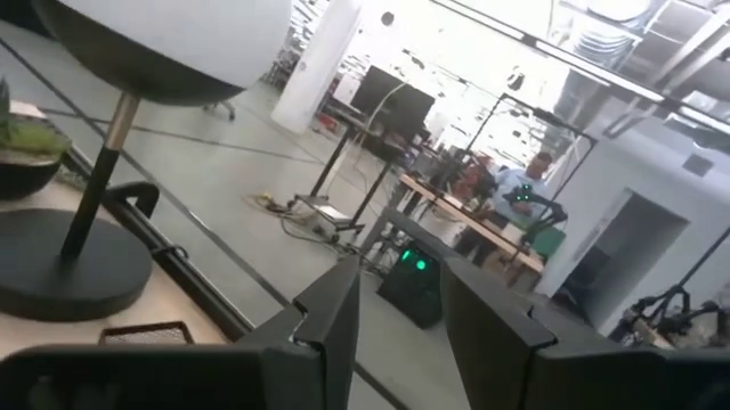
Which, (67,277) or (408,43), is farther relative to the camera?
(408,43)

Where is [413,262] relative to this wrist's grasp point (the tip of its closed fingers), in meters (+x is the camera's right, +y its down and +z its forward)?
(0.357, 0.416, 2.756)

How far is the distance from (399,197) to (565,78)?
6.373 ft

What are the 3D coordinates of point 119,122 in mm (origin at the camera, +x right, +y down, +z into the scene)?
(-227, -77, 338)

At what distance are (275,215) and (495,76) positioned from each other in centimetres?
244.0

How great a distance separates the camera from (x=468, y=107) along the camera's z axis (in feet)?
11.93

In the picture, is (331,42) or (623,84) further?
(331,42)

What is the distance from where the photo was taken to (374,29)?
4.01m

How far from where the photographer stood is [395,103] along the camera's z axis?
3.14 meters

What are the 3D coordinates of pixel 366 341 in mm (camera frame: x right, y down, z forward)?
(5, 821, 2251)

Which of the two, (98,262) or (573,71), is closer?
(98,262)

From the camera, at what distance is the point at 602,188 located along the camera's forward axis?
10.819 ft

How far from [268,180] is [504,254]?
2388mm

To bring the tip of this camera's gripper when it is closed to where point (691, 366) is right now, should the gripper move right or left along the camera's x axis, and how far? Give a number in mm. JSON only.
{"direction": "right", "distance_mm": 21}

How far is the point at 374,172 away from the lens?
3.47m

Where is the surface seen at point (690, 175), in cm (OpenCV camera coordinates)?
(272.4, -25.5, 307.4)

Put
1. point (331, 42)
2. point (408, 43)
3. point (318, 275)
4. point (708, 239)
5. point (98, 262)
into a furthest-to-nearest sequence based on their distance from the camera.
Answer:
point (331, 42), point (408, 43), point (708, 239), point (318, 275), point (98, 262)

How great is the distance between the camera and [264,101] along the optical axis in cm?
478.5

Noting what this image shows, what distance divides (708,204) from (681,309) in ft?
3.08

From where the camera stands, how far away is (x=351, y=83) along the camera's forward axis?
413.3cm

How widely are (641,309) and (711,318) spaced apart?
39.2 centimetres

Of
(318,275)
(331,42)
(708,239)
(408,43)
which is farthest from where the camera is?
(331,42)

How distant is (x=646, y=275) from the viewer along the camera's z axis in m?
3.18

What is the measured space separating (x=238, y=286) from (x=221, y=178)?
1.49 metres

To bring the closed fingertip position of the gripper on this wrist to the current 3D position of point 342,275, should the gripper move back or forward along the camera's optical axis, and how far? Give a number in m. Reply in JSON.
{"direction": "back", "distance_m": 0.019}

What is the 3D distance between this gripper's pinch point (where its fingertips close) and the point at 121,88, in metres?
0.31

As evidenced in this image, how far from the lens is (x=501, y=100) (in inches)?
139.28
